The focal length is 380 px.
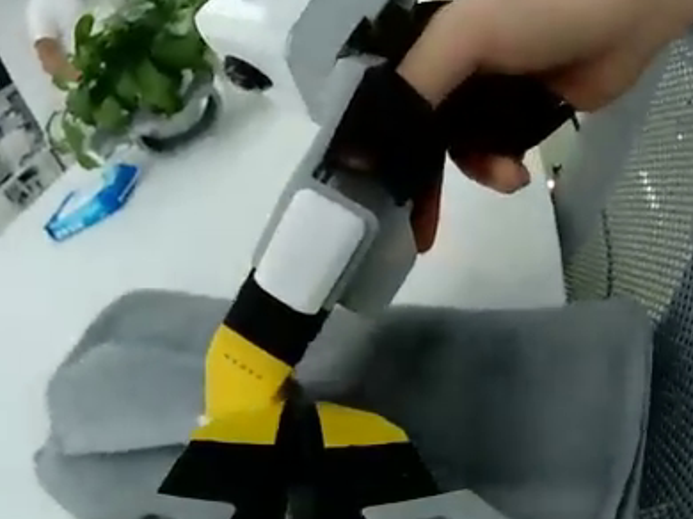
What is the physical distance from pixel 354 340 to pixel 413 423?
2.19 inches

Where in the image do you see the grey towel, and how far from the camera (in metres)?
(509,402), 0.146 metres

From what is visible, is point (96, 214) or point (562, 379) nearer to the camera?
point (562, 379)

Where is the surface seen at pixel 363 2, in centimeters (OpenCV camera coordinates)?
(0.7, -7.1, 8.7)

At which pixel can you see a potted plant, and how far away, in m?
(135, 55), 0.421 m

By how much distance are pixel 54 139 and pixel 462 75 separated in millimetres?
665

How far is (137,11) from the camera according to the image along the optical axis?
1.269 ft

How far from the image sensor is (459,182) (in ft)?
0.906

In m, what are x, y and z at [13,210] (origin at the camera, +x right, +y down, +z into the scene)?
(-2.095, -0.301, 1.687)

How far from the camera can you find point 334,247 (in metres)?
0.088

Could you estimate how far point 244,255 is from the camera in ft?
0.951

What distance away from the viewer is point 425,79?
0.090 meters

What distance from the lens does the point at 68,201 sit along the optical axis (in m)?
0.495

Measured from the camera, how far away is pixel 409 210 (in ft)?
0.365

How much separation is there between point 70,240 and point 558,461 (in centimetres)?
61.2

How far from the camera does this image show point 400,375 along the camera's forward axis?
0.168 meters

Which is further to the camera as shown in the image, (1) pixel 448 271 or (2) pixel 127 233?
(2) pixel 127 233

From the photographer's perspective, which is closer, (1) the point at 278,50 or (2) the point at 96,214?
(1) the point at 278,50

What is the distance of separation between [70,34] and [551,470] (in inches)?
64.71

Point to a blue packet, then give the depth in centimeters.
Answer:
[91,203], 44.3 centimeters
